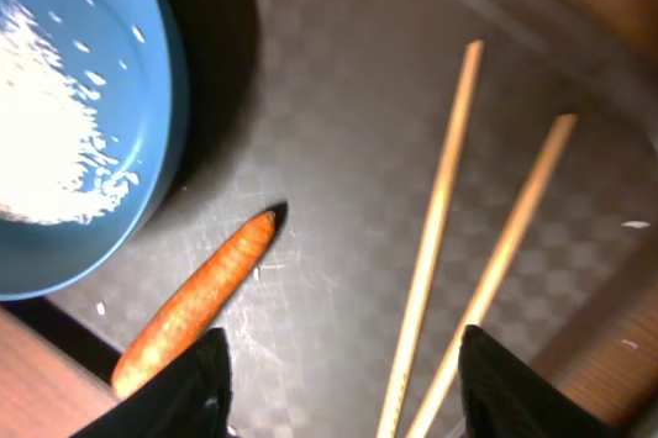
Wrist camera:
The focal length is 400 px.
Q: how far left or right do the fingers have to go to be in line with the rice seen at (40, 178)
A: Left by 0.176 m
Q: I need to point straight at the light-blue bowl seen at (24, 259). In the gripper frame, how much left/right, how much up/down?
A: Left by 0.180 m, down by 0.042 m
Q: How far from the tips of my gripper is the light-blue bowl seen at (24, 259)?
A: 0.218 m
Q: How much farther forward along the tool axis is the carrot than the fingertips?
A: 0.094 m
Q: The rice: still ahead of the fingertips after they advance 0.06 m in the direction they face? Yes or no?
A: Yes
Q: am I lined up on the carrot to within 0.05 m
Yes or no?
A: No
